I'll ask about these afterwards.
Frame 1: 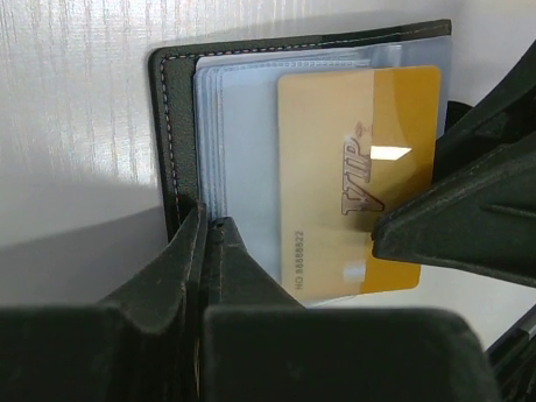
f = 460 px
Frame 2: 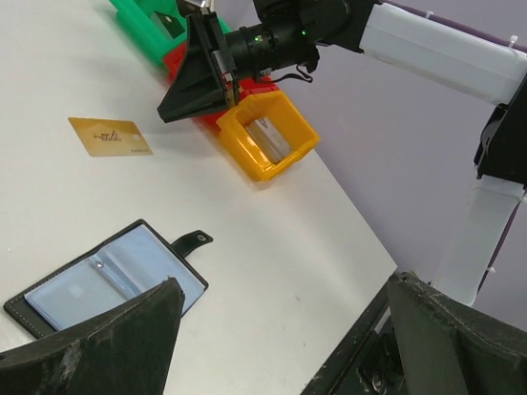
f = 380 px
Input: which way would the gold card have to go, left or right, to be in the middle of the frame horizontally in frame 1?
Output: left
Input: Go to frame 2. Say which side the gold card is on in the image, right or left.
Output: left
